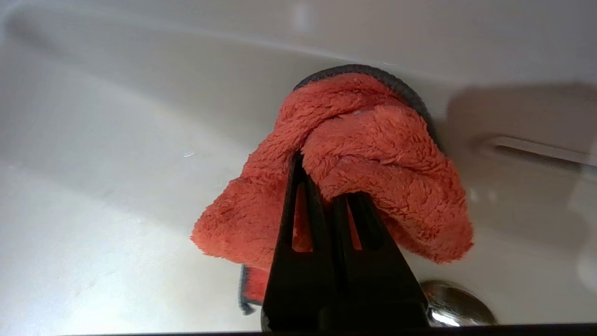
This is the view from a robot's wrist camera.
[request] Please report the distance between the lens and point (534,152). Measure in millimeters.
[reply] The depth is 179 mm.
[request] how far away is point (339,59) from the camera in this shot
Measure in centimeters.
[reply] About 17.8 cm from the camera.
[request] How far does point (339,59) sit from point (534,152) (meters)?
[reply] I get 0.130 m.
